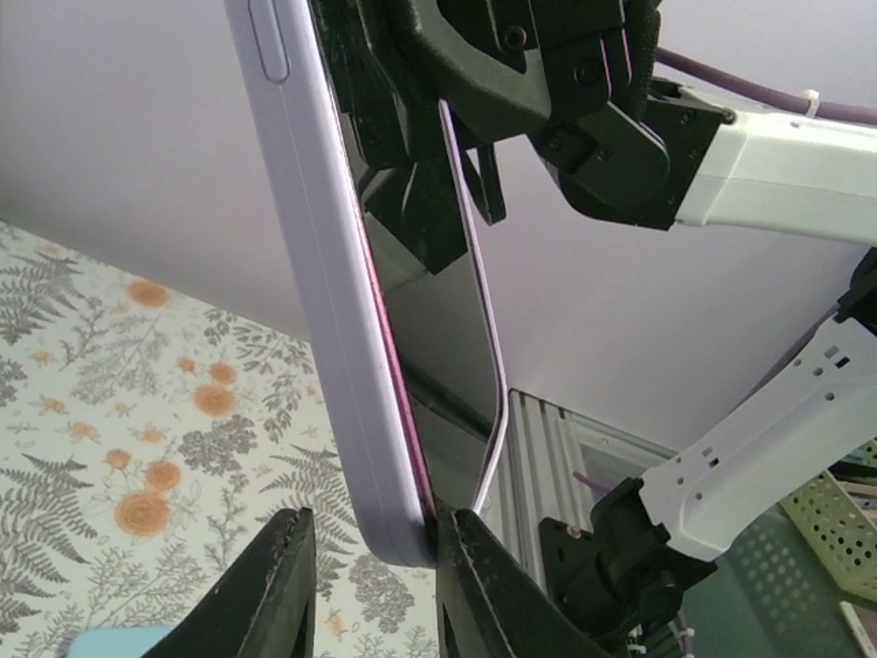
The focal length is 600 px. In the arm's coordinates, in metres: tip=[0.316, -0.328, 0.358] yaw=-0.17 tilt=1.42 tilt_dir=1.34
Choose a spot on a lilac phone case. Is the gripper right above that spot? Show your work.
Lilac phone case: pixel (324, 274)
Spot straight below the gripper: (377, 541)
Offset right in the picture ≈ -0.021 m
Offset up in the picture ≈ 0.016 m
Picture right, in the arm's axes = (cos(yaw), sin(yaw)) = (cos(-0.17), sin(-0.17)) = (0.986, -0.169)
Picture up, in the arm's axes = (-sin(yaw), cos(yaw)) = (0.169, 0.986)
Move = offset right × picture right + offset up × picture up = -0.021 × (0.986, -0.169) + 0.016 × (0.169, 0.986) = (-0.018, 0.019) m
Target = tip + move = (0.316, -0.328) + (-0.018, 0.019) = (0.298, -0.309) m
Distance to move = √((-0.018)² + 0.019²) = 0.026 m
Lined up (within 0.02 m)? 0.026 ≥ 0.02, so no
